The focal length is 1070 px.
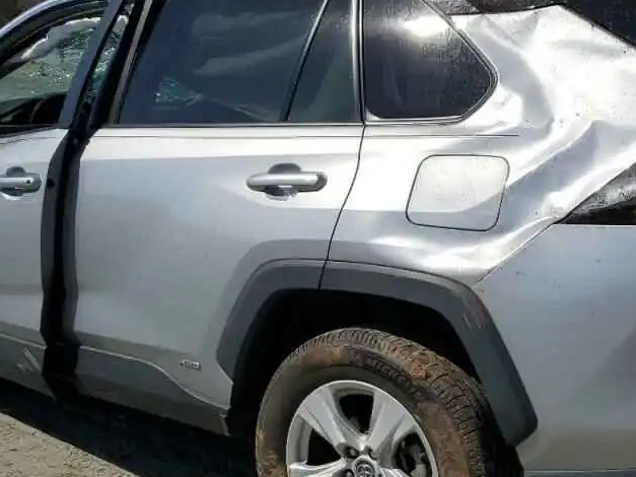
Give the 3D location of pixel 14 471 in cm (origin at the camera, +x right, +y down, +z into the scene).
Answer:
(-115, 88, 405)

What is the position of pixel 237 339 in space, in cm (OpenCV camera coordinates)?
(-24, 30, 322)

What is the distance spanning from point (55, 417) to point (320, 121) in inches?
86.1

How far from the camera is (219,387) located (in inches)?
132

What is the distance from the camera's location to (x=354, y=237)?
2920 millimetres

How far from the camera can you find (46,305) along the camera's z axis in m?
3.77

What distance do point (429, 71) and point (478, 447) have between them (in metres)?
1.03

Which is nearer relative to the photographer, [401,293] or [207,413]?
[401,293]

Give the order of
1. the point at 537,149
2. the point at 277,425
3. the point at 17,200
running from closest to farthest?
the point at 537,149 < the point at 277,425 < the point at 17,200

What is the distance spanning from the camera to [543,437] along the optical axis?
2688 millimetres

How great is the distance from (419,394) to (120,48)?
1.73 metres

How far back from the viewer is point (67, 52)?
4.12 m

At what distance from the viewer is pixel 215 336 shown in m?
3.30

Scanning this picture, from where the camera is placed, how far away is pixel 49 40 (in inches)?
166

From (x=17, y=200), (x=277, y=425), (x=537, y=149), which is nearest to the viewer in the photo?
(x=537, y=149)

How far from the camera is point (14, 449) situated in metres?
4.28

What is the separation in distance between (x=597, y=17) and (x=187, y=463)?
7.73 ft

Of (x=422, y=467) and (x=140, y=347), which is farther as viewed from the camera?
(x=140, y=347)

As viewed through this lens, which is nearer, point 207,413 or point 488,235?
point 488,235

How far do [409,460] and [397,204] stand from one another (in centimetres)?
74

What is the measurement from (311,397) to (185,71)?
3.99 ft

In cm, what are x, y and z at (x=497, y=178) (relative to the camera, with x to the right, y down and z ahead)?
(45, -15, 271)

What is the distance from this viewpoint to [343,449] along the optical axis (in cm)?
308
